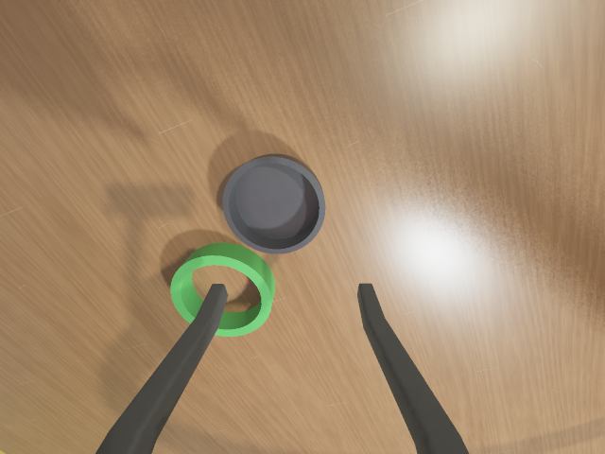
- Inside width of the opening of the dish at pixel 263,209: 7.1 cm
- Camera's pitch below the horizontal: 66 deg
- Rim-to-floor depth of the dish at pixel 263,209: 1.8 cm
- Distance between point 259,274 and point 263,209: 5.8 cm
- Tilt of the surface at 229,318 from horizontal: 90 deg
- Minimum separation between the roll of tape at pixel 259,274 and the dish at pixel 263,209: 1.7 cm
